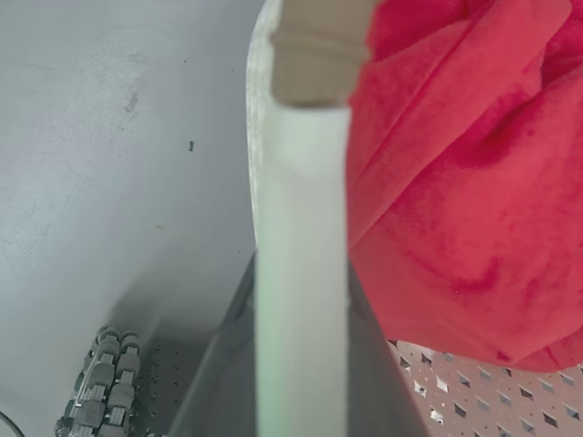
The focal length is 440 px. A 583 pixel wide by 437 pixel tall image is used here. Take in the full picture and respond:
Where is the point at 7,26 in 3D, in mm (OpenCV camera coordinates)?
(-254, -172, 399)

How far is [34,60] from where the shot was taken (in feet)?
1.348

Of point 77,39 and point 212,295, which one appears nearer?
point 77,39

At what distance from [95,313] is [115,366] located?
0.068 m

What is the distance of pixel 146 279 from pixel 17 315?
144 mm

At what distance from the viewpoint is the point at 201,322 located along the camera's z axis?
1.768 ft

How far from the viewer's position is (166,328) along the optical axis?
0.534 m

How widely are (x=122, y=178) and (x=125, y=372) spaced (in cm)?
20.8

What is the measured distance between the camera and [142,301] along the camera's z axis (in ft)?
1.697

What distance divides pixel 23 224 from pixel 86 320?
12.9 centimetres

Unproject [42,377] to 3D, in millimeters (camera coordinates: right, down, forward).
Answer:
(-296, 189, 529)

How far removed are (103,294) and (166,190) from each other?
0.470 ft

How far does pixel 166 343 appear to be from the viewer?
0.536 meters

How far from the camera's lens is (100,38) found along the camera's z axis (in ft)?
1.358

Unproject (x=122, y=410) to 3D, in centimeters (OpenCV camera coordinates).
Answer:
(-17.1, 19.5, 45.0)

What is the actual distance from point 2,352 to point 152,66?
1.199 ft

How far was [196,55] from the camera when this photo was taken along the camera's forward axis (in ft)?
1.413

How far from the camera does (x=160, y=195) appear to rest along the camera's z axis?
48.1 cm

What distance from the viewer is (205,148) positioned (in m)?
0.468
